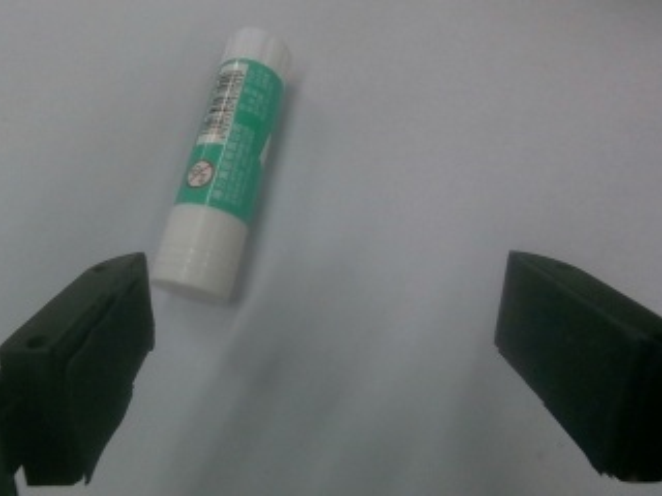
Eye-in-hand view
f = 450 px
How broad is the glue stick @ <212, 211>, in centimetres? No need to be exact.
Around 2cm
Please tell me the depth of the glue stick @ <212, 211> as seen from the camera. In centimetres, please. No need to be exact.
Around 14cm
